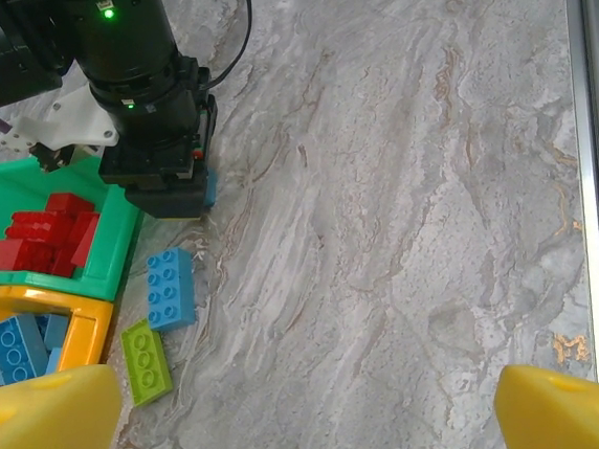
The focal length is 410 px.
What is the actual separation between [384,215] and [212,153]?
0.18 m

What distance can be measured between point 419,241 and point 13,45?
25.6 cm

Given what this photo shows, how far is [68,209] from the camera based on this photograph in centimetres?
40.3

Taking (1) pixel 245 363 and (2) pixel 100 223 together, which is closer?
(1) pixel 245 363

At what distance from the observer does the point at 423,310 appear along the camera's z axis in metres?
0.26

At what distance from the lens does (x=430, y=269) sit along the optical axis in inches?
10.70

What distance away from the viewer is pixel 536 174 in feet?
0.88

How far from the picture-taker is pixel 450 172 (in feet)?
0.96

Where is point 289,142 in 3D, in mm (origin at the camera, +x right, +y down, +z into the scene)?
(-9, -71, 361)

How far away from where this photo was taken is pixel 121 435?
320mm

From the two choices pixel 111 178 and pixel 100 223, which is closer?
pixel 111 178

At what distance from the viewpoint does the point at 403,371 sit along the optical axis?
0.26 metres

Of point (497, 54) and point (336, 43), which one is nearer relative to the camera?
point (497, 54)

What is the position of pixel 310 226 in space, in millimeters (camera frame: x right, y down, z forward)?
(9, 2, 321)

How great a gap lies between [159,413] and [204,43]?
1.250 ft

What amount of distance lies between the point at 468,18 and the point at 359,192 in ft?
0.56

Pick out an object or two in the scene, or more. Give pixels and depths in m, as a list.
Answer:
- loose blue brick [170, 287]: 0.327 m
- loose lime brick [146, 362]: 0.328 m

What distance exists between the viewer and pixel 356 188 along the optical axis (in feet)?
1.04
